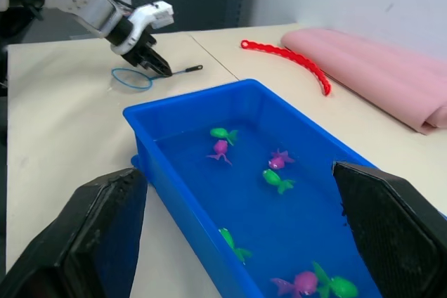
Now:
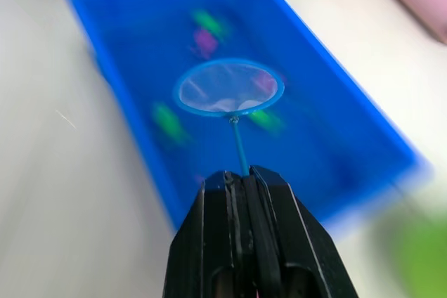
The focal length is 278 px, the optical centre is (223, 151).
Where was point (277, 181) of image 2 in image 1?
on the gripper
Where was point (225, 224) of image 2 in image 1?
on the gripper
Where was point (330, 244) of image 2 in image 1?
on the gripper
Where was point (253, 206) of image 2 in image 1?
on the gripper
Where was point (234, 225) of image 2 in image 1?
on the gripper
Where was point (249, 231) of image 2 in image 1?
on the gripper
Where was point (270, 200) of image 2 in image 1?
on the gripper
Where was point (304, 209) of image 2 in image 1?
on the gripper
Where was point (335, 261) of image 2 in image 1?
on the gripper
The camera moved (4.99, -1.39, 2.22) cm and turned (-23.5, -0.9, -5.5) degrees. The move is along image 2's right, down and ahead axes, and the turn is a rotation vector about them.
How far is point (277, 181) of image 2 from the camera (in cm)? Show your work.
Same point in image 1: it moves with the camera, so can't triangulate
Depth by eye ≈ 7.5 cm
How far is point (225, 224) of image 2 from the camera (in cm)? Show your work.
Same point in image 1: it moves with the camera, so can't triangulate
Depth by eye ≈ 6.2 cm
